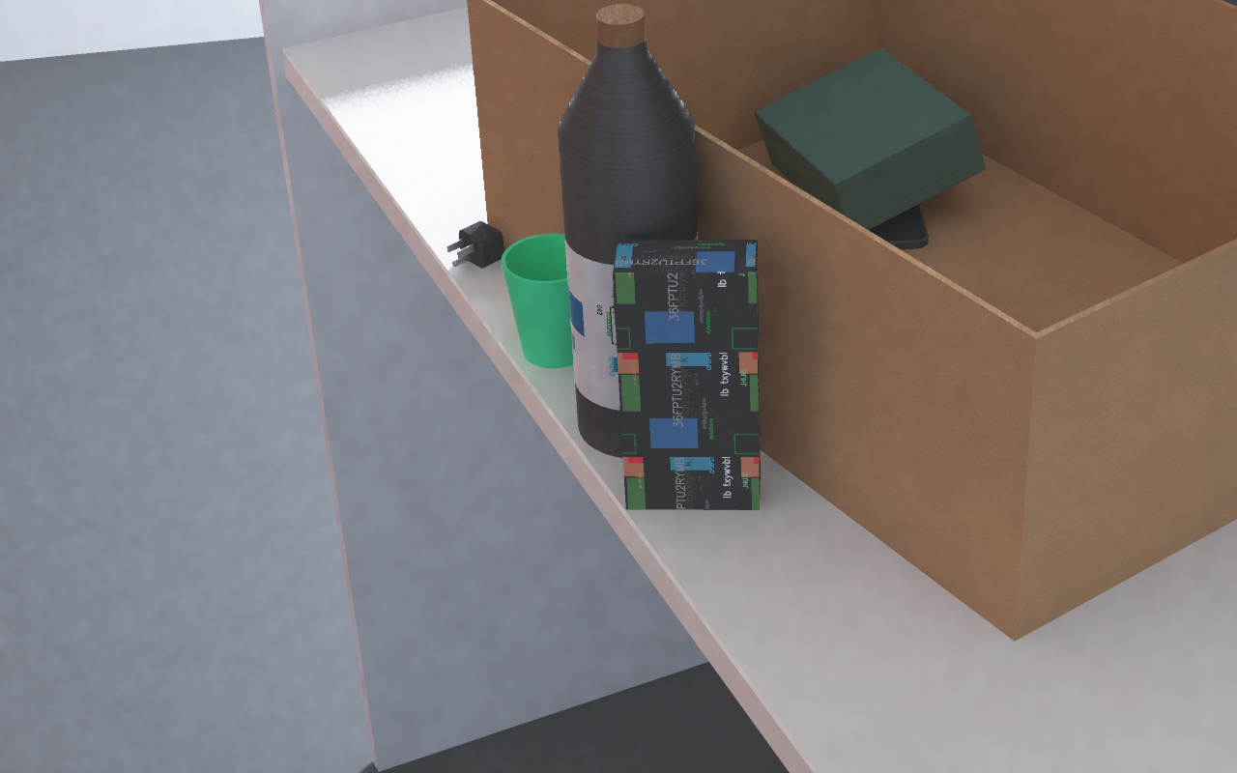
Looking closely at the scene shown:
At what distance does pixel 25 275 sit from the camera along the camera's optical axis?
11.711 ft

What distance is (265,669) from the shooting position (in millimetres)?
2762

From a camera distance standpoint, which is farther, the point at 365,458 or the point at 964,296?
the point at 365,458

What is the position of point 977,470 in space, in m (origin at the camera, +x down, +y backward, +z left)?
(0.050, -1.320, -0.213)

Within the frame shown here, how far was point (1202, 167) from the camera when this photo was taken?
5.376ft

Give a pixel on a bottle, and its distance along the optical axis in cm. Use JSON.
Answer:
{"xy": [618, 198], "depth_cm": 140.9}

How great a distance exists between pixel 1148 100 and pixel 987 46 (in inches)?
6.90

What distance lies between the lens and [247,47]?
4223 millimetres

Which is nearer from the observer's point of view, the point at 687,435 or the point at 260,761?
the point at 687,435

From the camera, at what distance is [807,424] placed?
146.3cm

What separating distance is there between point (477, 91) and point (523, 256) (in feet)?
0.491

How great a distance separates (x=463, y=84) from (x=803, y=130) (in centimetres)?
37.5

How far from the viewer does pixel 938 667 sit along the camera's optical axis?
133.7 cm

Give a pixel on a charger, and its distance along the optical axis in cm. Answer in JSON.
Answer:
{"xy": [478, 244], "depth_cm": 172.5}

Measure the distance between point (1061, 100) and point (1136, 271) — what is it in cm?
15.4

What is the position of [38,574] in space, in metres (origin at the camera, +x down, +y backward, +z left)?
(0.248, -2.938, 0.765)

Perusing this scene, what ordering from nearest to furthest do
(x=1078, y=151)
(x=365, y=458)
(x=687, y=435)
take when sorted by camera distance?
1. (x=687, y=435)
2. (x=1078, y=151)
3. (x=365, y=458)

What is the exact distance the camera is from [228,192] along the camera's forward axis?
3763mm

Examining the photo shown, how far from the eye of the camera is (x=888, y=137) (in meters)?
1.721
